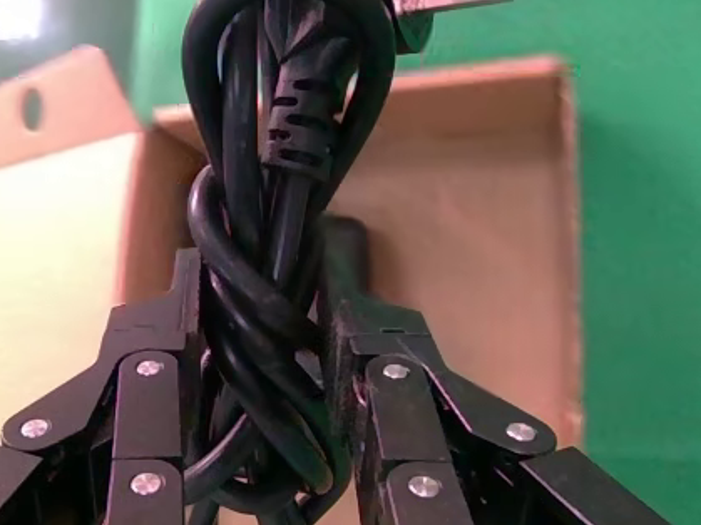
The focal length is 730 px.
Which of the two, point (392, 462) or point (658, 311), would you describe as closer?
point (392, 462)

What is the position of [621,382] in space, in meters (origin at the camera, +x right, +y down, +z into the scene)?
(0.095, 0.043, 0.281)

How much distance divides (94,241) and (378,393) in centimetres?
28.7

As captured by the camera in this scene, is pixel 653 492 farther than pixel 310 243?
Yes

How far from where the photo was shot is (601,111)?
303 mm

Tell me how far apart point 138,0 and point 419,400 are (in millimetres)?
346

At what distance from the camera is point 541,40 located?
31.6 cm

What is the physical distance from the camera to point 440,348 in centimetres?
30.0

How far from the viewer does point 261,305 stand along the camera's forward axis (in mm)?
140

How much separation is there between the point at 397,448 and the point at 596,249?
8.34 inches

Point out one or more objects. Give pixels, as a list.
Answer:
- bundled power cord (288, 64)

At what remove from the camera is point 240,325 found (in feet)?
0.462

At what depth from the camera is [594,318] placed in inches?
11.35

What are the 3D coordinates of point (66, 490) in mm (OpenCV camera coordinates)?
(-41, 33, 99)

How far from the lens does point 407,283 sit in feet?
1.017

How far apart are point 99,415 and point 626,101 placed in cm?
25.5

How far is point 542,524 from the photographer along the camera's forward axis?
102mm
